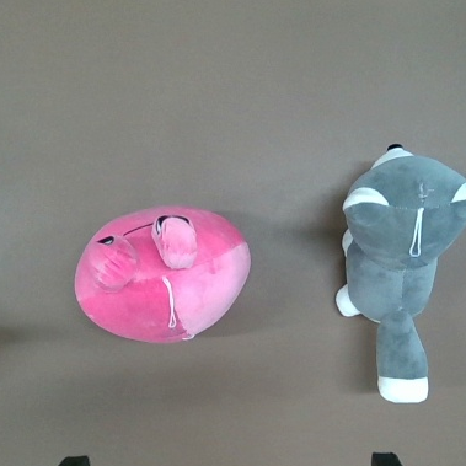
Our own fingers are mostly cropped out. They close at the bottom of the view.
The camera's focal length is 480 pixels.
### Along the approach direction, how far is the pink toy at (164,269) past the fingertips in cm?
28.2 centimeters.

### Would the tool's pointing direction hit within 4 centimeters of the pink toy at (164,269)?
No.

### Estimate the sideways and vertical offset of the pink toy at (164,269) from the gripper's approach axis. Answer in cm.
Left by 7.8 centimeters, up by 4.6 centimeters.

